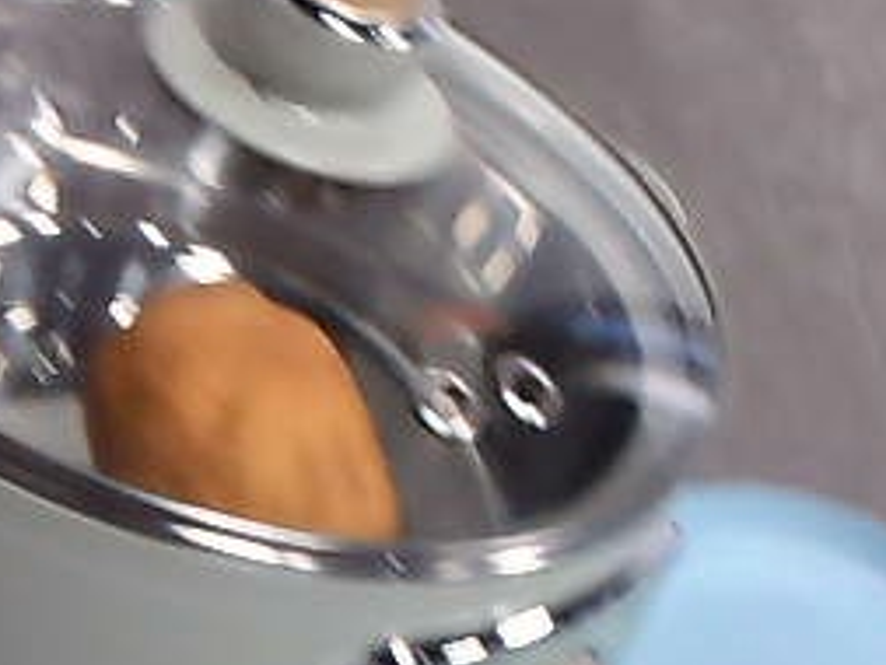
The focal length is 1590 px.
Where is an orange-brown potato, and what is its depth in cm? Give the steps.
Location: (222, 400)
Opposite edges: (93, 359), (377, 436)
Size in the image = sqrt((377 - 93)^2 + (436 - 359)^2) = 294 px
True size ≈ 7.2 cm
Depth = focal length * true size / size in the image = 1590 * 7.2 / 294 = 38.9 cm
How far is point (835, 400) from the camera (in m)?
0.684
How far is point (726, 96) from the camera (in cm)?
86.4
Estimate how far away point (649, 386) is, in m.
0.403
